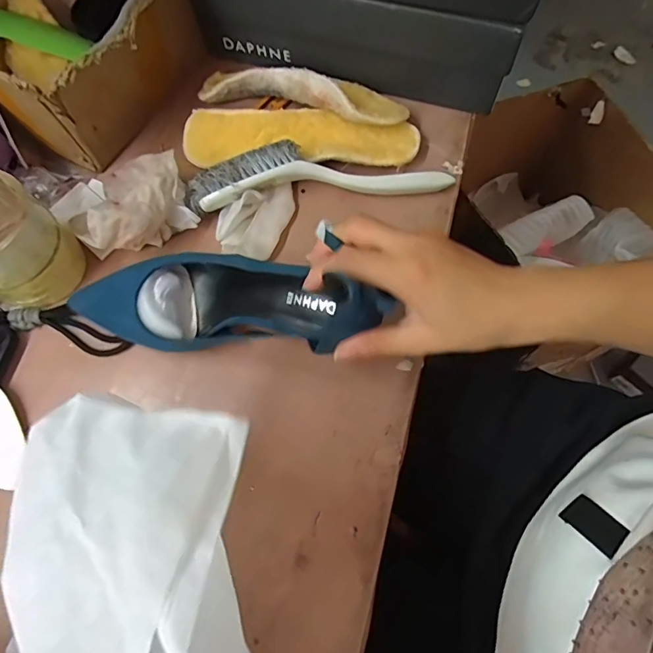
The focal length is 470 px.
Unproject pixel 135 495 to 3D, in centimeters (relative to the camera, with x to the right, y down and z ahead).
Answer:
(-7.3, 6.4, 18.1)

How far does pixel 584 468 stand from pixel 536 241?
62.3cm

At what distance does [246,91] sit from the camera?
1.554 ft

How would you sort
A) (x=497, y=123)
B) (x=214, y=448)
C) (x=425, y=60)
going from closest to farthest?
1. (x=214, y=448)
2. (x=425, y=60)
3. (x=497, y=123)

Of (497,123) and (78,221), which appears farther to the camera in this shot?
(497,123)

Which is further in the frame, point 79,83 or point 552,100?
point 552,100

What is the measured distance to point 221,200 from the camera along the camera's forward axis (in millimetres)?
416

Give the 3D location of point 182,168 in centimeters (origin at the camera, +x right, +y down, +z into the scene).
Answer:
(-14.2, -15.5, 46.5)

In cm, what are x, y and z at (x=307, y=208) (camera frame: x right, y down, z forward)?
(-1.8, -11.2, 45.1)

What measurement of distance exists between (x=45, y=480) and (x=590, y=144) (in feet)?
3.529

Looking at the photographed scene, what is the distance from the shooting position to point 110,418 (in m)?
0.204

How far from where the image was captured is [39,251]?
37.0cm

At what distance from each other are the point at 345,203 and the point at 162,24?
0.735 feet

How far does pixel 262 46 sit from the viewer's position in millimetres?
475

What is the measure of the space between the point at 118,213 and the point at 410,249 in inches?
9.36

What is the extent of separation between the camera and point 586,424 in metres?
0.435

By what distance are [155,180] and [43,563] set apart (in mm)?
301

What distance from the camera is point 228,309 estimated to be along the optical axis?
377 mm

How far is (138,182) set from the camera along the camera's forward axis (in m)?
0.393

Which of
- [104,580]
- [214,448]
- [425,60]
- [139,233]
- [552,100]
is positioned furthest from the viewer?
[552,100]

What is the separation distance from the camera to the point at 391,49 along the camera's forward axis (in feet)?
1.412

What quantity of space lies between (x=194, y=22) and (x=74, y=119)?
159 mm
